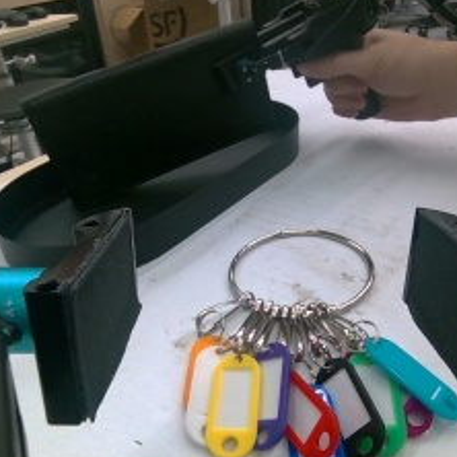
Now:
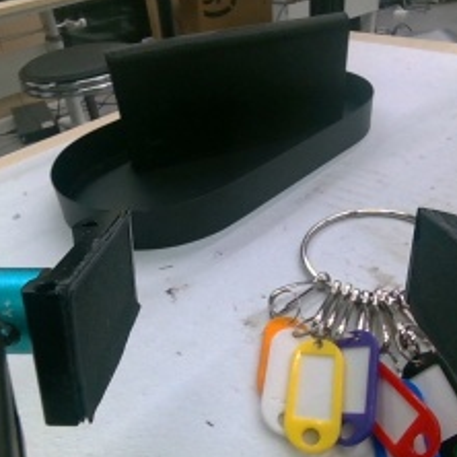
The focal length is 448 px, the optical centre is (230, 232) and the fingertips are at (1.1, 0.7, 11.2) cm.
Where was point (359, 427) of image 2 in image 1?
[272, 431]
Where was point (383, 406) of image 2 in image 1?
[295, 410]
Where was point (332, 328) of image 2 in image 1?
[252, 343]
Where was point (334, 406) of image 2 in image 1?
[251, 415]
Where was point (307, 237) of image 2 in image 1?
[236, 259]
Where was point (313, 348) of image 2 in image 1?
[234, 363]
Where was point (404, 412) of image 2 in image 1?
[311, 414]
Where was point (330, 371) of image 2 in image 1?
[248, 383]
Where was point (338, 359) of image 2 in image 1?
[256, 371]
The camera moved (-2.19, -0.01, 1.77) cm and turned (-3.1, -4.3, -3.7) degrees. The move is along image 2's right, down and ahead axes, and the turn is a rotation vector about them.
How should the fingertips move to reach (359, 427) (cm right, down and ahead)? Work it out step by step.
In image 1: (272, 431)
Lens distortion: small
Corrected for the turn = (272, 431) rotated by (3.1, 4.3, 3.7) degrees = (293, 408)
Disparity in x = 293 − 359 = -66 px
Pixels from centre = 293 − 230 = 63 px
Depth = (focal length × move right − pixels from centre × move ahead) / disparity = (448 × (-2.19) − 63 × 1.77) / (-66) = (-981.12 − 111.51) / (-66) = -1092.63 / (-66) = 16.6 cm
Right of the camera = (x − centre x) × depth / focal length = (359 − 230) × 16.6 / 448 = 4.8 cm
Down from the camera = (y − centre y) × depth / focal length = (427 − 232) × 16.6 / 448 = 7.2 cm
From the fingertips = (right, down, depth) − fingertips = (4.8, 7.2, 16.6) − (1.1, 0.7, 11.2) = (3.7, 6.5, 5.4) cm
Between the fingers? no
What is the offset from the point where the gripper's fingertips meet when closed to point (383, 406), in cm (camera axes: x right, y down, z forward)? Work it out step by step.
In image 1: (295, 410)
Lens distortion: small
Corrected for the turn = (295, 410) rotated by (3.1, 4.3, 3.7) degrees = (317, 389)
Disparity in x = 317 − 383 = -66 px
Pixels from centre = 317 − 230 = 87 px
Depth = (focal length × move right − pixels from centre × move ahead) / disparity = (448 × (-2.19) − 87 × 1.77) / (-66) = (-981.12 − 153.99) / (-66) = -1135.11 / (-66) = 17.2 cm
Right of the camera = (x − centre x) × depth / focal length = (383 − 230) × 17.2 / 448 = 5.9 cm
Down from the camera = (y − centre y) × depth / focal length = (406 − 232) × 17.2 / 448 = 6.7 cm
From the fingertips = (right, down, depth) − fingertips = (5.9, 6.7, 17.2) − (1.1, 0.7, 11.2) = (4.8, 6.0, 6.0) cm
Between the fingers? no
